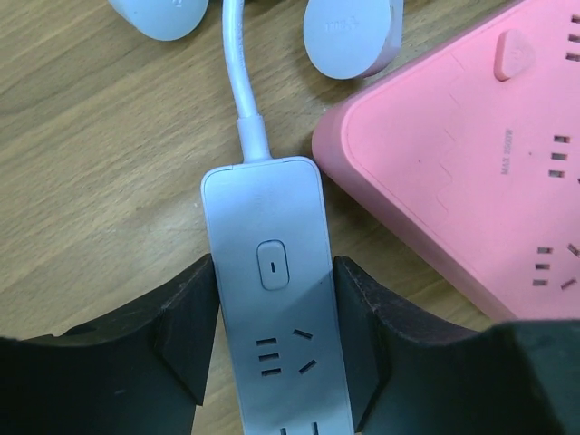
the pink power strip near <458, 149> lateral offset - right by 2.4 inches
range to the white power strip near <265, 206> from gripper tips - 1.2 inches
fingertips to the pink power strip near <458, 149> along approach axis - 0.5 inches
